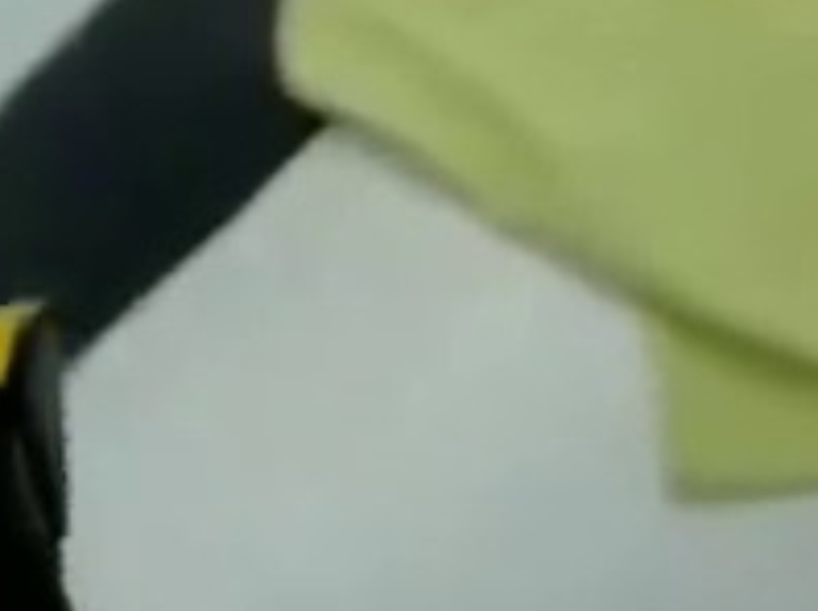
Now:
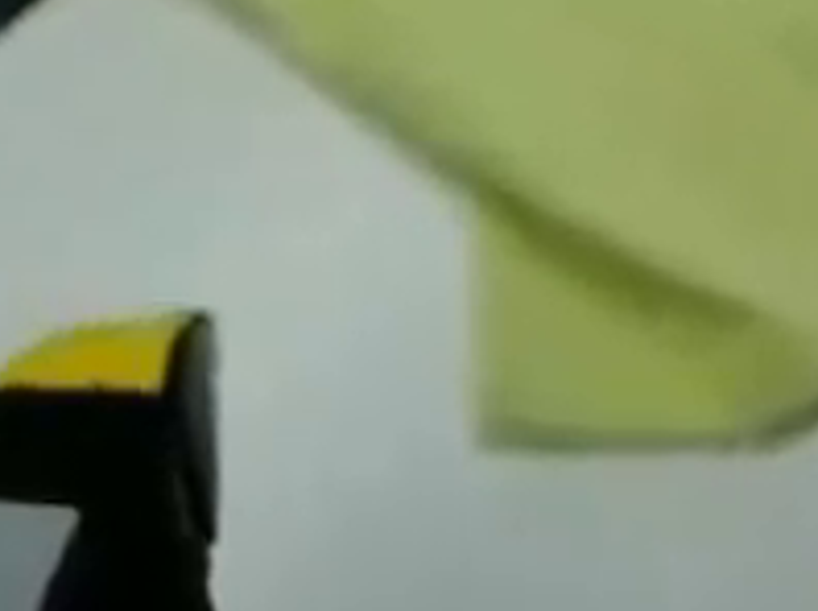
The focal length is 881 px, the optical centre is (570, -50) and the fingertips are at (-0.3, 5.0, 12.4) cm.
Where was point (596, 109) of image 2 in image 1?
[738, 231]
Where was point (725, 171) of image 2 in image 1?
out of view
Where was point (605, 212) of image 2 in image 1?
[752, 312]
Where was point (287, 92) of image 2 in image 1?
[482, 249]
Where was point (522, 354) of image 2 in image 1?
[694, 431]
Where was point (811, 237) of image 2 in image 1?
out of view
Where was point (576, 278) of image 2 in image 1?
[732, 366]
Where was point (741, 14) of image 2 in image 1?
out of view
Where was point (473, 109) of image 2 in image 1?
[638, 244]
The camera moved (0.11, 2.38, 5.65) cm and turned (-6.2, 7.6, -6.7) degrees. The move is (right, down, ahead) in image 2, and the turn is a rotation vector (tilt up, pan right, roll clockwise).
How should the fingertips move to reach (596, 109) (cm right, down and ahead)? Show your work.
Same point in image 1: (738, 231)
Lens distortion: too large to triangulate
Depth ≈ 23.8 cm
Right of the camera = (x − centre x) × depth ÷ focal length = (596 − 570) × 23.8 ÷ 881 = 0.7 cm
Down from the camera = (y − centre y) × depth ÷ focal length = (109 − (-50)) × 23.8 ÷ 881 = 4.3 cm
Offset = (right, down, depth) − fingertips = (0.7, 4.3, 23.8) − (-0.3, 5.0, 12.4) = (1.0, -0.7, 11.4) cm
If I closed now, would that point be between the fingertips? no
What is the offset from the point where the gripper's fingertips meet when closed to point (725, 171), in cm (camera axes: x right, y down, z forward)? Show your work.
Same point in image 1: out of view, so can't triangulate
Depth ≈ 23.2 cm
Right of the camera ≈ 4.2 cm
Down from the camera ≈ 6.0 cm
Offset = (right, down, depth) − fingertips = (4.2, 6.0, 23.2) − (-0.3, 5.0, 12.4) = (4.5, 1.0, 10.8) cm
If I closed now, would that point be between the fingertips? no
